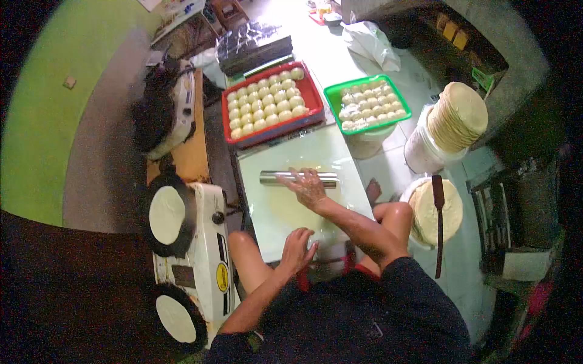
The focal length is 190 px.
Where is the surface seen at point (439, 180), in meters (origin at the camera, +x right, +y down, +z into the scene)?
(0.567, -0.007, 0.521)

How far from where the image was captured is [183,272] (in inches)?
22.80

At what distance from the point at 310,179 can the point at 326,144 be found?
18.0 centimetres

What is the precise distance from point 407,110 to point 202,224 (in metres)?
0.966

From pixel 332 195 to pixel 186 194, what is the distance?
0.526 metres

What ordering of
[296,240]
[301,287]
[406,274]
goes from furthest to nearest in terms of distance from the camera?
[296,240], [301,287], [406,274]

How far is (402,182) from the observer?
3.330 ft

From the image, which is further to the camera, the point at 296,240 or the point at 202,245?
the point at 202,245

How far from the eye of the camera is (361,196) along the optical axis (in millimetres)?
562

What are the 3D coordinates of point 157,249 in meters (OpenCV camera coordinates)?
(-0.535, 0.279, 0.604)

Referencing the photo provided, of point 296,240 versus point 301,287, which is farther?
point 296,240

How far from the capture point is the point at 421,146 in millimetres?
719

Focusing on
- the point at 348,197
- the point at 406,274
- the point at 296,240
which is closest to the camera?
the point at 406,274

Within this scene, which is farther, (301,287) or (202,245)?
(202,245)

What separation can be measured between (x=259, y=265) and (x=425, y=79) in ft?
5.455

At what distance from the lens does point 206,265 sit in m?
0.563

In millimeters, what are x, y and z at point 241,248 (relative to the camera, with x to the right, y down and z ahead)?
(-153, 225, 600)

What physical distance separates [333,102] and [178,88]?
84.4 cm

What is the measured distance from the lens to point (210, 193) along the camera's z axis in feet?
2.133

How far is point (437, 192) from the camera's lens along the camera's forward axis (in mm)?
515

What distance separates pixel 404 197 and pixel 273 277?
0.593m

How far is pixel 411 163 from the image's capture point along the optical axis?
2.951 ft

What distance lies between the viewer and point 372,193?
100.5 centimetres
